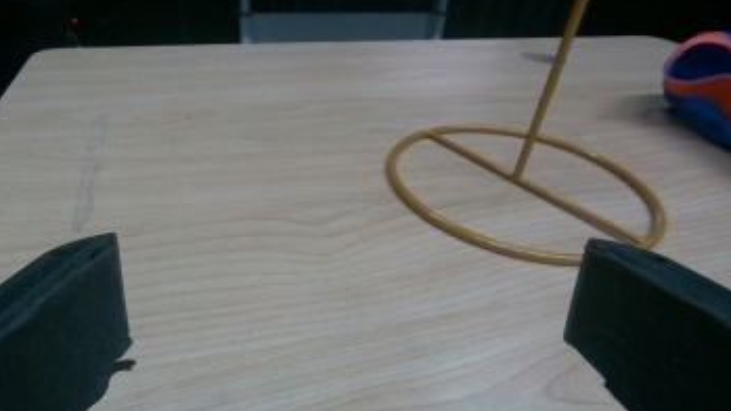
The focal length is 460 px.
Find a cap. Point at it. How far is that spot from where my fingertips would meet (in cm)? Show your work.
Where the fingertips would meet: pixel (342, 267), depth ≈ 11.4 cm
Cap: pixel (713, 80), depth ≈ 32.8 cm
Forward = object depth − fingertip depth = 32.8 − 11.4 = 21.4 cm
Right of the fingertips ≈ 28.8 cm
Down from the fingertips ≈ -12.1 cm
Total distance = √(forward² + right² + down²) = √(21.4² + 28.8² + (-12.1)²) = 37.9 cm
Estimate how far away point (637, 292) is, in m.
0.076
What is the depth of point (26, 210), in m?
0.240
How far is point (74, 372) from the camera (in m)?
0.071
